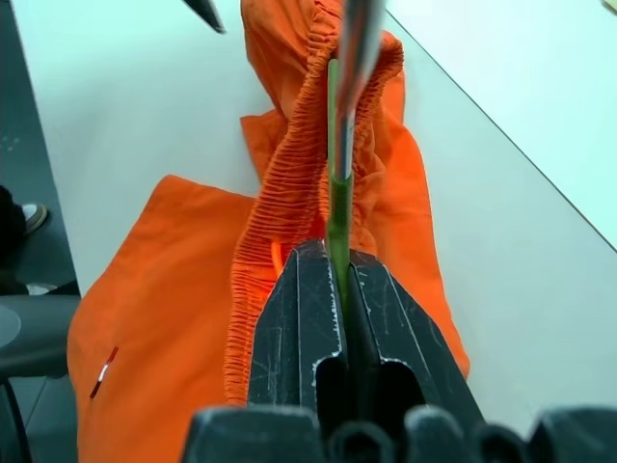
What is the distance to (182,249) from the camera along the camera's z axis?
0.27 metres

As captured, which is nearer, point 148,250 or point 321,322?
point 321,322

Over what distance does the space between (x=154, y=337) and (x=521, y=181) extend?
0.28m

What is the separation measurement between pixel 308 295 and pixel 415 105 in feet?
0.98

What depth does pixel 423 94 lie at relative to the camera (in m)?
0.33

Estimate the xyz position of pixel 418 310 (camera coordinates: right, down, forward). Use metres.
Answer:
(0.020, 0.014, 0.067)

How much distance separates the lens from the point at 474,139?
305mm

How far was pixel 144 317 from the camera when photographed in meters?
0.25

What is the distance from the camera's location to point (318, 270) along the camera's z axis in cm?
7.3

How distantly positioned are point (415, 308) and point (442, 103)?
11.91 inches

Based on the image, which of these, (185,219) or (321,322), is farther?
(185,219)

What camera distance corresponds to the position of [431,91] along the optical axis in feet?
1.09

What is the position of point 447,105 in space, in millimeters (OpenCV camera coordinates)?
(123, -107, 323)

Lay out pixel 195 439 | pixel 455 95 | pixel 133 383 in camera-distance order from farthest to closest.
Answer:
1. pixel 455 95
2. pixel 133 383
3. pixel 195 439

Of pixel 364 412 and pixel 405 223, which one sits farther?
pixel 405 223

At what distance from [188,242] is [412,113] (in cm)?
21.0

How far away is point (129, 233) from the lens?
0.923 ft

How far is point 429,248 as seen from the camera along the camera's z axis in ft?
0.82

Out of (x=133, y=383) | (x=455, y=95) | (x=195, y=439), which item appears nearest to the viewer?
(x=195, y=439)

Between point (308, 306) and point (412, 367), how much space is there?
0.063 ft

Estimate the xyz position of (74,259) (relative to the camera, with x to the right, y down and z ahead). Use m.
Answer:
(-0.172, 0.022, 0.284)

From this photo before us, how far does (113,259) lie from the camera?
0.27 metres
